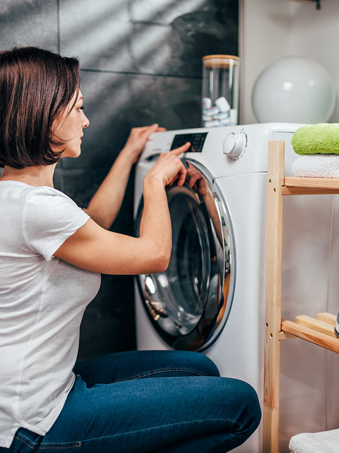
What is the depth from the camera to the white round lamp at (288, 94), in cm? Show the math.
Edges: (252, 89), (334, 89)
Real size across the view ≈ 27.3 cm
Apparent size = 334 - 252 = 82 px
Focal length ≈ 520 px
Distance = focal length * real size / apparent size = 520 * 27.3 / 82 = 173.1 cm
